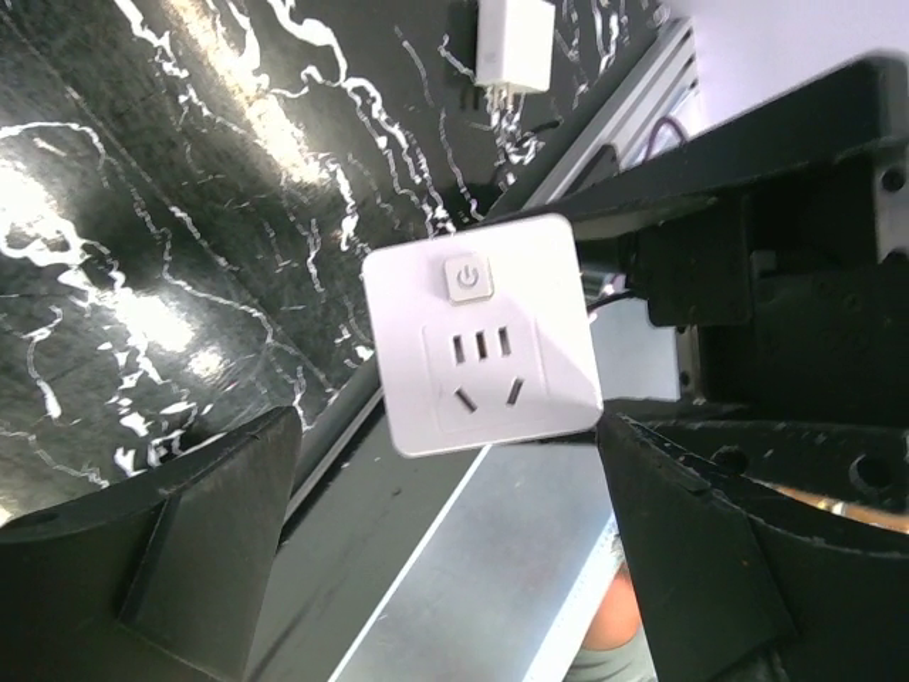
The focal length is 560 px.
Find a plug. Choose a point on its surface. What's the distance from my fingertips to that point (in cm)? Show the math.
Where the fingertips would meet: at (449, 418), depth: about 14.9 cm
Plug: at (477, 311), depth: about 15.1 cm
Forward = object depth - fingertip depth = 15.1 - 14.9 = 0.2 cm
Right of the fingertips: about 0.8 cm
Down from the fingertips: about -2.9 cm
Total distance = sqrt(forward^2 + right^2 + down^2) = sqrt(0.2^2 + 0.8^2 + (-2.9)^2) = 3.0 cm
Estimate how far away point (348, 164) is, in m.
0.332
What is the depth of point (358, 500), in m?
0.396
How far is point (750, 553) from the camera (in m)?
0.076
